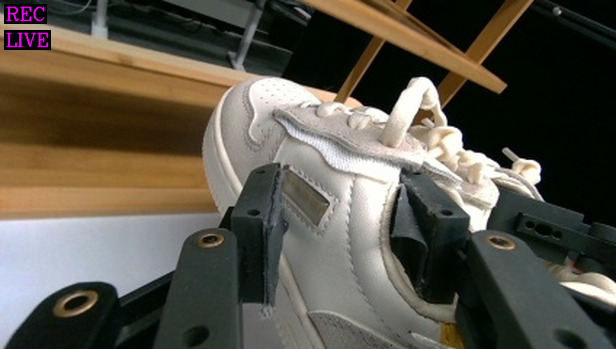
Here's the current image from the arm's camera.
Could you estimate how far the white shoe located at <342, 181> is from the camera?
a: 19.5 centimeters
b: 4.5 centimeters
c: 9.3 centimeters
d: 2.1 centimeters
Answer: c
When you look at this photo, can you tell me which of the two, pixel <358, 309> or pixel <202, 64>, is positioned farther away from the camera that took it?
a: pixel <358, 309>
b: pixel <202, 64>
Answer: b
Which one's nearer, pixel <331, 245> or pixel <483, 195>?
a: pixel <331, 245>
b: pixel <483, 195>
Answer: a
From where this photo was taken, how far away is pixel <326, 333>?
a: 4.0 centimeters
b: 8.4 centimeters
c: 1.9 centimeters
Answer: b
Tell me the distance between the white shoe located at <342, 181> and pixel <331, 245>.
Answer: 1.9 centimeters
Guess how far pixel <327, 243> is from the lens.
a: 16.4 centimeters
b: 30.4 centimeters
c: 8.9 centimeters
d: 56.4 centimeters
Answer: c
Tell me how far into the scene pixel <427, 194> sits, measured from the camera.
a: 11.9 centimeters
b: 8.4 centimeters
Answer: b
